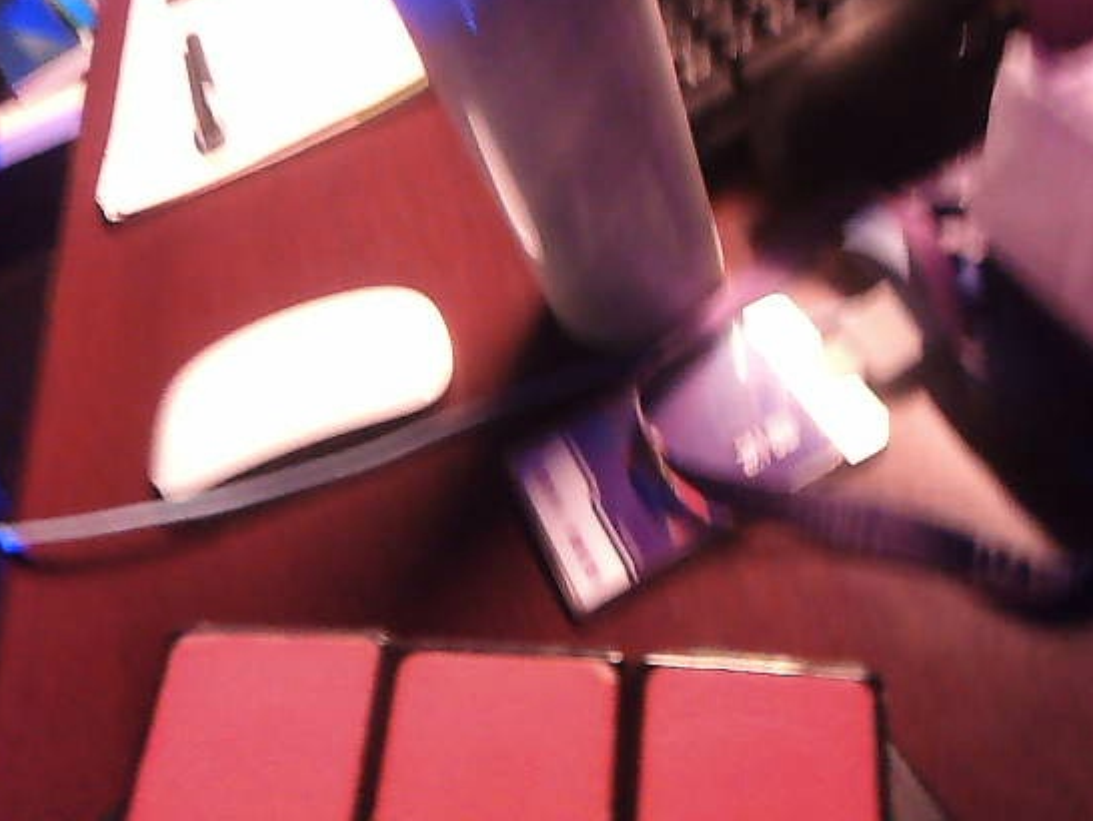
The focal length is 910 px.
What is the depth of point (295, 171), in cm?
44.3
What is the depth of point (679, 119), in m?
0.27
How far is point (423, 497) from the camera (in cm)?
29.9
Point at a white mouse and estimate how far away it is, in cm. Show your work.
Location: (343, 361)
Edges: (155, 432), (445, 324)
Size in pixels = √((445 − 155)² + (432 − 324)²) = 309 px
Actual size ≈ 11.5 cm
Depth = focal length × actual size ÷ size in pixels = 910 × 11.5 ÷ 309 = 33.9 cm
